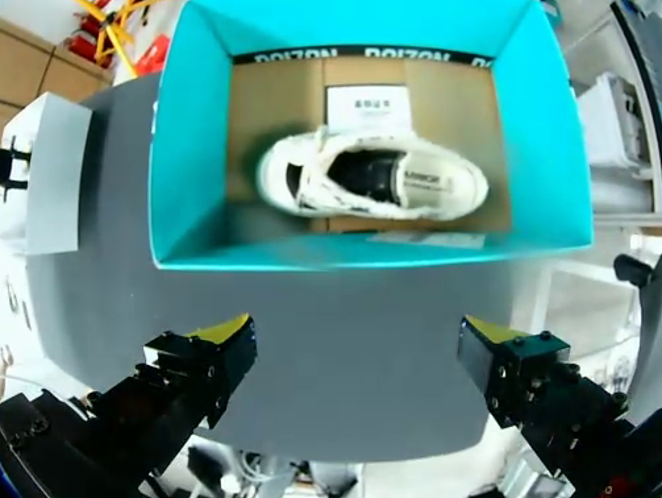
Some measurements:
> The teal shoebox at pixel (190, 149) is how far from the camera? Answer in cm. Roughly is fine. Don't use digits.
Twenty-six centimetres
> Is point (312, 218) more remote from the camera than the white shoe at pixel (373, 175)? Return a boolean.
True
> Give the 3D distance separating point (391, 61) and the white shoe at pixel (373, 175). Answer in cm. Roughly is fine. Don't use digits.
Nineteen centimetres
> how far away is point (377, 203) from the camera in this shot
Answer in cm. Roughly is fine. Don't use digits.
Twenty-four centimetres
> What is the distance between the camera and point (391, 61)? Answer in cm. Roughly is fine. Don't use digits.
Thirty-one centimetres
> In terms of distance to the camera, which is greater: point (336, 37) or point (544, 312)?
Point (544, 312)
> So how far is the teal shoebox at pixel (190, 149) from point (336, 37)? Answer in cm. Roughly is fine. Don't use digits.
Twenty-two centimetres
